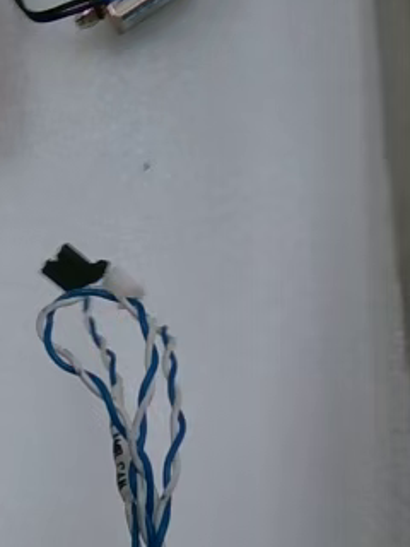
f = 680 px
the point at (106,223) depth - 0.214 m.
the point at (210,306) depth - 0.210 m.
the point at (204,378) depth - 0.207 m.
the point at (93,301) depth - 0.211 m.
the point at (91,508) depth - 0.201 m.
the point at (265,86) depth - 0.220 m.
